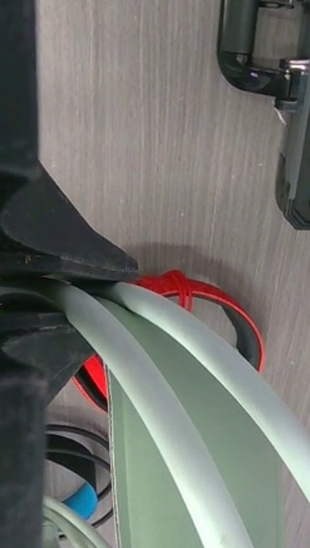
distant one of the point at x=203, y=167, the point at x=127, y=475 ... point at x=203, y=167
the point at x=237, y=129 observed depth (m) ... 0.440
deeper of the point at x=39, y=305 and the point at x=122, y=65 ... point at x=122, y=65
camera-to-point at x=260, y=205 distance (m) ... 0.472
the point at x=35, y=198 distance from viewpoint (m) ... 0.080
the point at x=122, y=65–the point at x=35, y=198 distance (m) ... 0.364
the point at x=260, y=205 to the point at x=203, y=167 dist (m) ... 0.061
